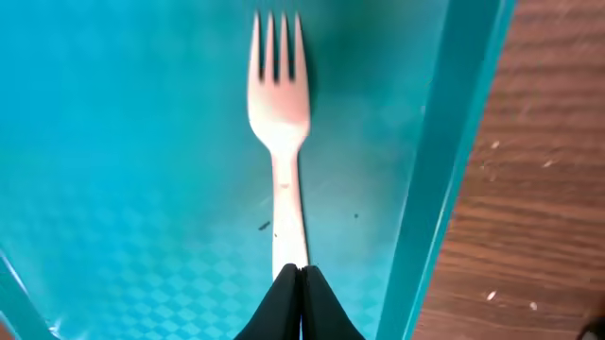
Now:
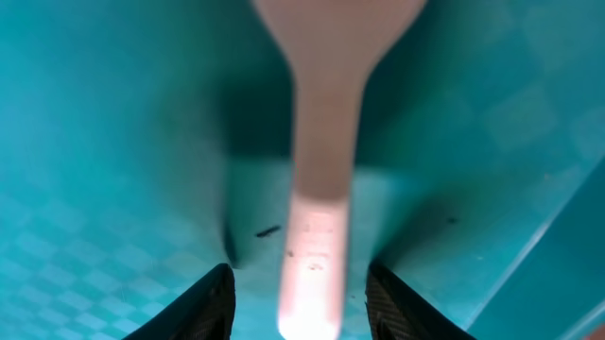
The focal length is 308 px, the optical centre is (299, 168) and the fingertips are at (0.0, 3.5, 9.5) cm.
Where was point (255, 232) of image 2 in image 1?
[258, 227]
